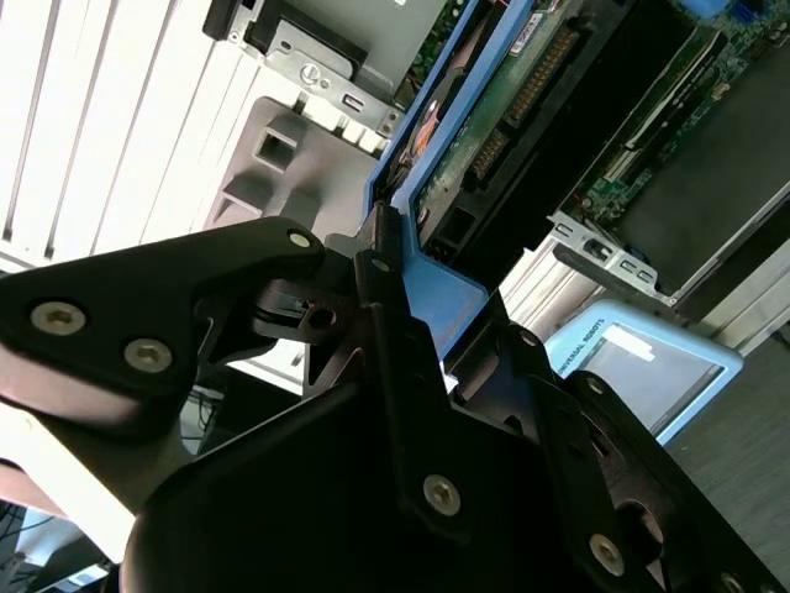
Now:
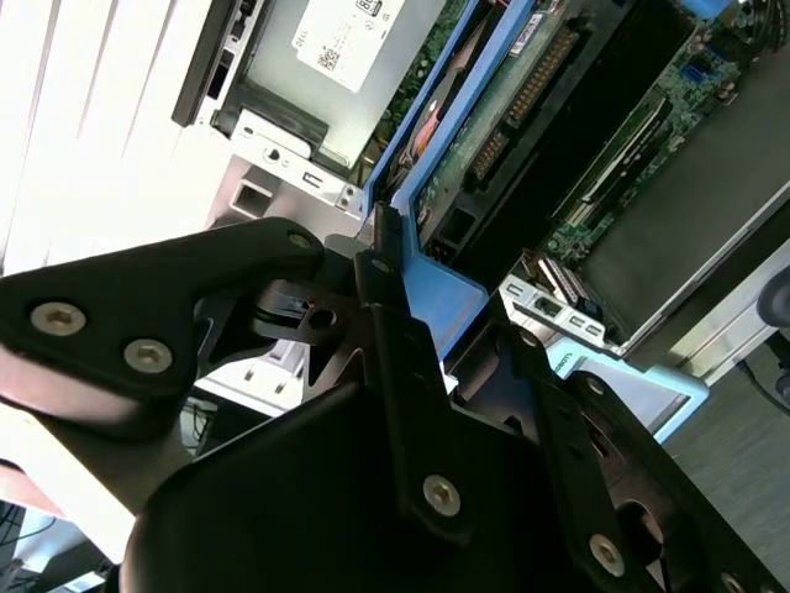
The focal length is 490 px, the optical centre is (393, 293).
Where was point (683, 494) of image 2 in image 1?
on the gripper
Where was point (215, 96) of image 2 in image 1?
[250, 6]
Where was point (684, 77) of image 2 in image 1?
[732, 18]
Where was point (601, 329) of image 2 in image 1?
[653, 275]
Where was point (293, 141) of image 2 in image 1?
[334, 58]
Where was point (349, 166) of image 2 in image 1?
[392, 91]
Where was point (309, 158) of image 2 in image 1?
[350, 78]
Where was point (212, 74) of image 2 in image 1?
out of view
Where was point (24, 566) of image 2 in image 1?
[26, 560]
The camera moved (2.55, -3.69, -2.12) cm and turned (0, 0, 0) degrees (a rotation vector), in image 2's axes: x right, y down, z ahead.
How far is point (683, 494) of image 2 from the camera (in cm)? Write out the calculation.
Same point in image 1: it moves with the camera, so can't triangulate
Depth by eye ≈ 9.6 cm
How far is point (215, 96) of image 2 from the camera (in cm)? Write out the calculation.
Same point in image 1: (250, 6)
Lens distortion: small
With the camera's turn undone = (250, 6) rotated by (0, 0, 0) degrees = (250, 6)
Parallax in y = 6 − 96 = -90 px
Pixels from centre = 6 − 293 = -287 px
Depth = (focal length × move down − pixels from centre × move ahead) / parallax = (490 × (-3.69) − (-287) × (-2.12)) / (-90) = (-1808.1 − 608.44) / (-90) = -2416.54 / (-90) = 26.9 cm
